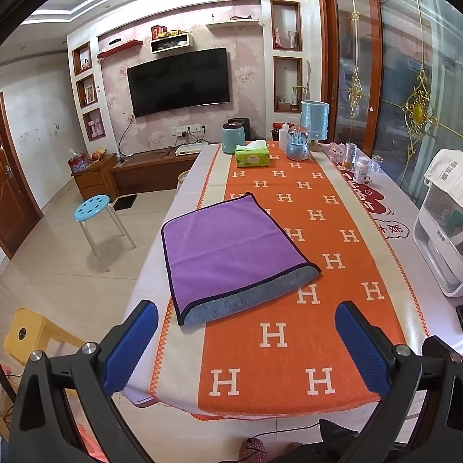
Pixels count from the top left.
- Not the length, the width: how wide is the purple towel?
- 299 millimetres
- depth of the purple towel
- 517 millimetres
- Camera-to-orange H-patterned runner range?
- 368 millimetres
